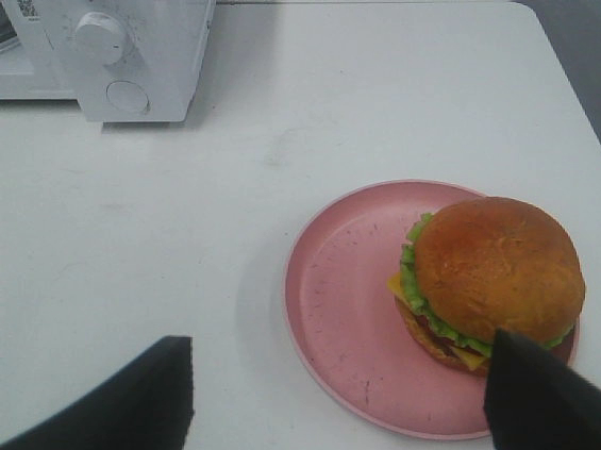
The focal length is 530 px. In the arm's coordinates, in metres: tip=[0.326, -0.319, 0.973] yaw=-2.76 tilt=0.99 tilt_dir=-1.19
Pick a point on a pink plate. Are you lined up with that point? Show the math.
Pink plate: at (341, 309)
Spot straight below the gripper: below the image
Error right in the image ~ 0.008 m
Error up in the image ~ 0.140 m
Image right, in the arm's axes = (cos(yaw), sin(yaw)) = (cos(-2.76), sin(-2.76)) = (-0.928, -0.372)
Image up, in the arm's axes = (-sin(yaw), cos(yaw)) = (0.372, -0.928)
Move = error right * image right + error up * image up = 0.008 * (-0.928, -0.372) + 0.140 * (0.372, -0.928) = (0.045, -0.133) m
Goal = tip + move = (0.326, -0.319) + (0.045, -0.133) = (0.371, -0.452) m
Length of the move = sqrt(0.045**2 + (-0.133)**2) = 0.140 m
Lined up (within 0.02 m)? 0.140 >= 0.02, so no
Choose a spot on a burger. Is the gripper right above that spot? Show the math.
Burger: at (491, 278)
Spot straight below the gripper: below the image
Error right in the image ~ 0.093 m
Error up in the image ~ 0.113 m
Image right, in the arm's axes = (cos(yaw), sin(yaw)) = (cos(-2.76), sin(-2.76)) = (-0.928, -0.372)
Image up, in the arm's axes = (-sin(yaw), cos(yaw)) = (0.372, -0.928)
Move = error right * image right + error up * image up = 0.093 * (-0.928, -0.372) + 0.113 * (0.372, -0.928) = (-0.044, -0.139) m
Goal = tip + move = (0.326, -0.319) + (-0.044, -0.139) = (0.282, -0.458) m
Length of the move = sqrt((-0.044)**2 + (-0.139)**2) = 0.146 m
Lined up (within 0.02 m)? 0.146 >= 0.02, so no
